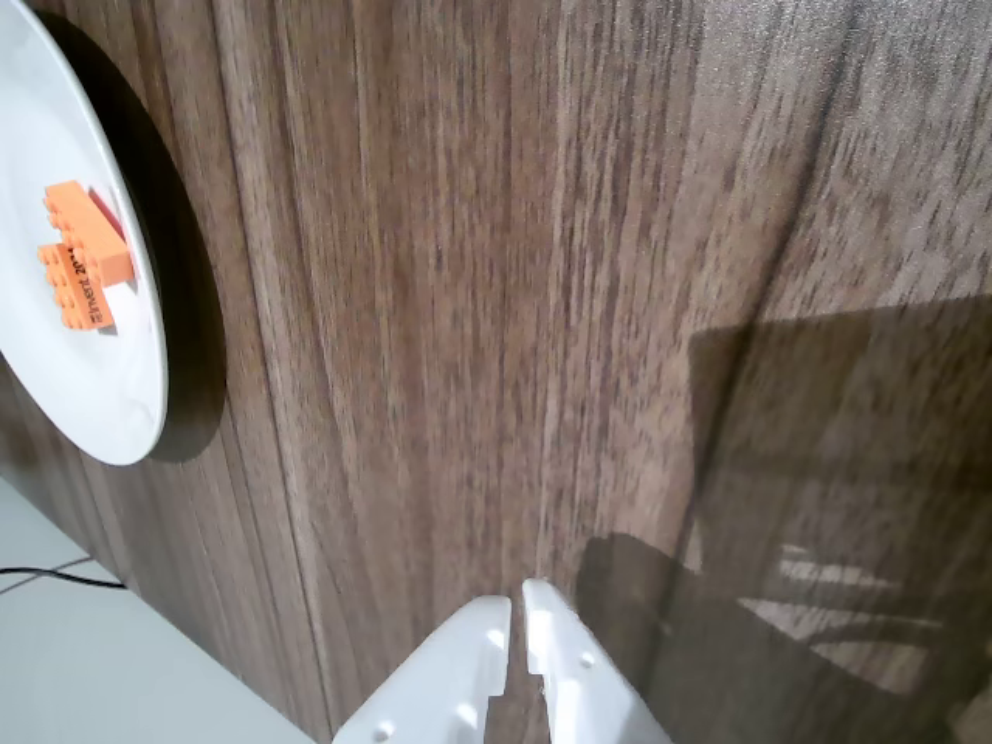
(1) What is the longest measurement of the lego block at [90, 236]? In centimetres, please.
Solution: approx. 4.1cm
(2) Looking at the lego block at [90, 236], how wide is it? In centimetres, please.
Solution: approx. 1.6cm
